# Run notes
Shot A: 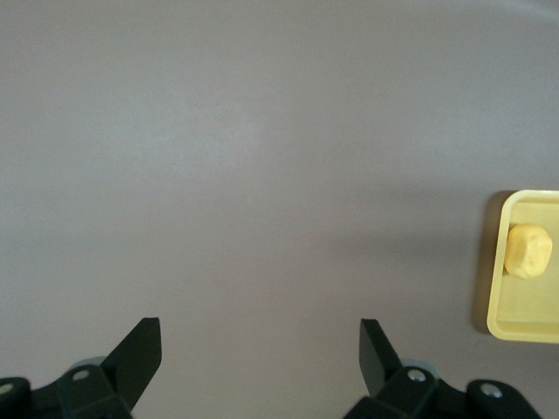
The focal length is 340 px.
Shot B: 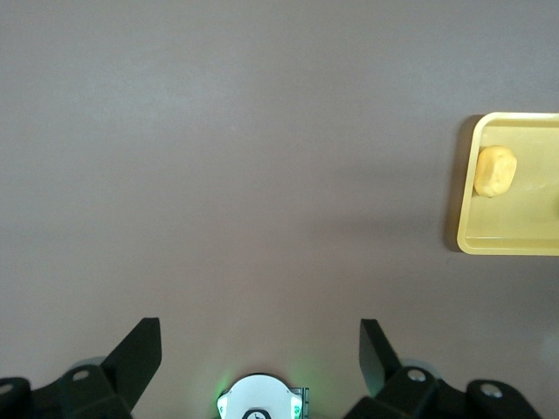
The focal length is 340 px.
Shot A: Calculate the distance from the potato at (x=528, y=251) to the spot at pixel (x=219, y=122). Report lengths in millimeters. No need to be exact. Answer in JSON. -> {"result_mm": 541}
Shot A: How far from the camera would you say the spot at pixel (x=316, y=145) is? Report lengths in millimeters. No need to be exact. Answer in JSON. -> {"result_mm": 568}
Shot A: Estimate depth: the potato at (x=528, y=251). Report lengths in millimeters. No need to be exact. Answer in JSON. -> {"result_mm": 530}
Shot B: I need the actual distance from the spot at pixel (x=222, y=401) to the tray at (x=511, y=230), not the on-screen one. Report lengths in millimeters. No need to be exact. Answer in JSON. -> {"result_mm": 688}
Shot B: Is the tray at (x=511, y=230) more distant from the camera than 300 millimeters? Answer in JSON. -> {"result": true}
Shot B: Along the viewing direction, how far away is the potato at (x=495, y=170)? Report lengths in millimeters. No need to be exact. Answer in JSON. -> {"result_mm": 579}
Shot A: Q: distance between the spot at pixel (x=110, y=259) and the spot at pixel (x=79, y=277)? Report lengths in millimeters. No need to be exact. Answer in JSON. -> {"result_mm": 75}
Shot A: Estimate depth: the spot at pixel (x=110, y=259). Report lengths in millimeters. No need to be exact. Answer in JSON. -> {"result_mm": 623}
